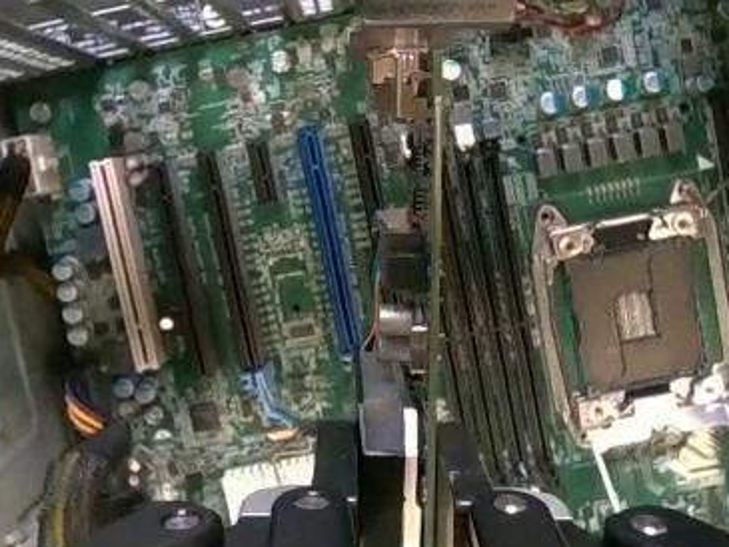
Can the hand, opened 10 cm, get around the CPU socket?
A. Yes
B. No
A.
